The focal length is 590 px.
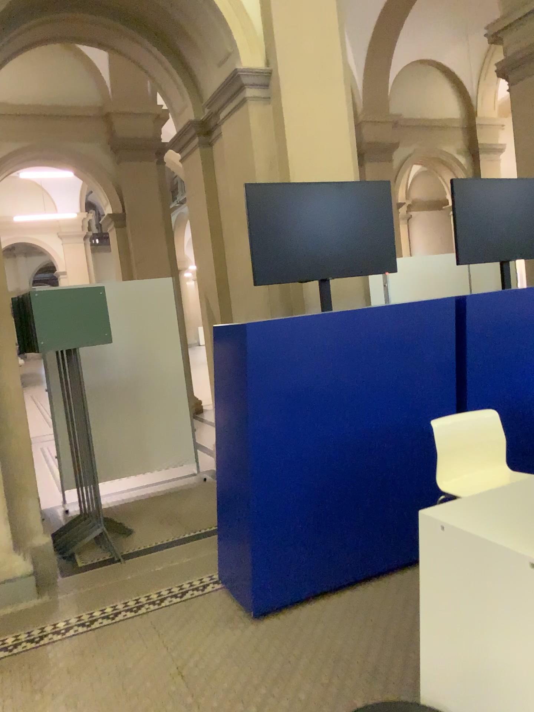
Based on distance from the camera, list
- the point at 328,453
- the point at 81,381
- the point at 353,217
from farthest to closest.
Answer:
the point at 81,381, the point at 353,217, the point at 328,453

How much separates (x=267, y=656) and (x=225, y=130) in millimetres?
3578

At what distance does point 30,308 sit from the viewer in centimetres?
402

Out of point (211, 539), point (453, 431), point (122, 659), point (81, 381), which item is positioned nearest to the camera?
point (453, 431)

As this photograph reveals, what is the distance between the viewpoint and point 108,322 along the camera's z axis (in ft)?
14.1

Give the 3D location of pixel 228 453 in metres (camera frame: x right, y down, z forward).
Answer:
(-0.21, 0.51, 3.04)

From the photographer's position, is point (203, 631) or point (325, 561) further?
point (325, 561)

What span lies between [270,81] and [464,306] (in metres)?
2.12

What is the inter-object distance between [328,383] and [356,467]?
0.48 metres

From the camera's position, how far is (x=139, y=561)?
3.79 m

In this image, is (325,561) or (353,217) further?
(353,217)

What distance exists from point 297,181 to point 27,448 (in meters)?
2.59

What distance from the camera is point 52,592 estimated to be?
11.5 feet

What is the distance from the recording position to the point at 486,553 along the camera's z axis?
1.47m

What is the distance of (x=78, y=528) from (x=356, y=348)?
2451 millimetres

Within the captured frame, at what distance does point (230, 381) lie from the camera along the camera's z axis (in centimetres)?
300

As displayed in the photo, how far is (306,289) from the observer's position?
13.5ft

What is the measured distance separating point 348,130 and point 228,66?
99cm

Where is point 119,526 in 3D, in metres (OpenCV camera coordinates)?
(-1.09, 1.27, 4.36)

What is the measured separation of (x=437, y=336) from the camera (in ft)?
11.0

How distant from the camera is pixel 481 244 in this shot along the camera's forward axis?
3828 millimetres

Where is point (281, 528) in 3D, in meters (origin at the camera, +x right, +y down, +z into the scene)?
(0.06, 0.87, 2.96)

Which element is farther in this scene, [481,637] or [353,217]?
[353,217]
